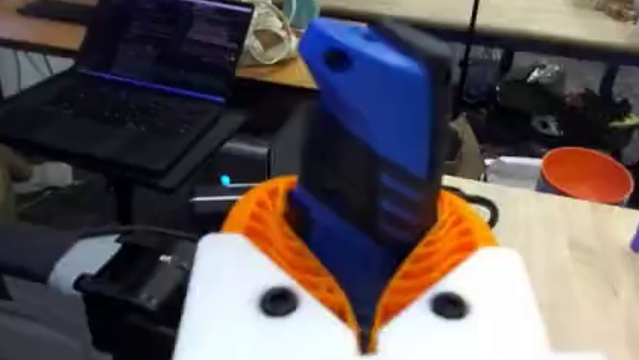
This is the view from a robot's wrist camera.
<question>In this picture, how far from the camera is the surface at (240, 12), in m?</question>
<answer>0.979</answer>
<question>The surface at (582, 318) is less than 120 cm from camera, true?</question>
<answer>yes</answer>
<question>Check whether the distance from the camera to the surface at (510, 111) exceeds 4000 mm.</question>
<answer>no</answer>
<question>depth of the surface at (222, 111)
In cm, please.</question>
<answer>94.1</answer>
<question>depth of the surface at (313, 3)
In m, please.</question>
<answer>1.628</answer>
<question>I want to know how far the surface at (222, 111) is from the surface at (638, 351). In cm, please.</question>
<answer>68.7</answer>
